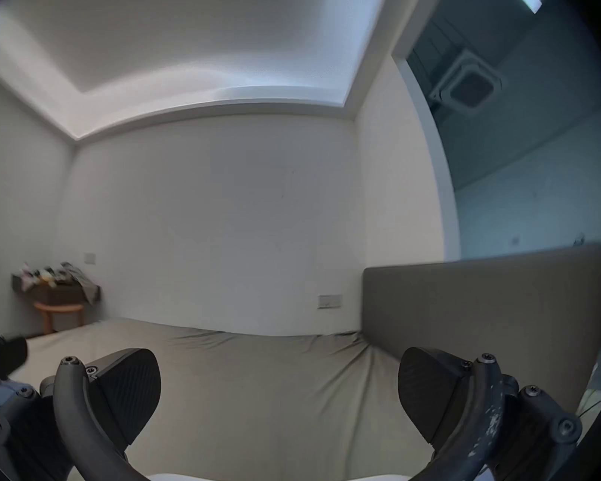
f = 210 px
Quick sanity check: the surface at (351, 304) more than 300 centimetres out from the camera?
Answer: No
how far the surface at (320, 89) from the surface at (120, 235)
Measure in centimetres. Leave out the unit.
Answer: 232
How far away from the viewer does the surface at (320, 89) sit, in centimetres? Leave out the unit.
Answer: 176
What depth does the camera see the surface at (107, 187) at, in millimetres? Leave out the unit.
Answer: 1436
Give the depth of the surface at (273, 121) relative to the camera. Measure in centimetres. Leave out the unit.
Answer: 172
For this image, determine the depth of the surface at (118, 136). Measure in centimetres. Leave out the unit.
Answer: 153
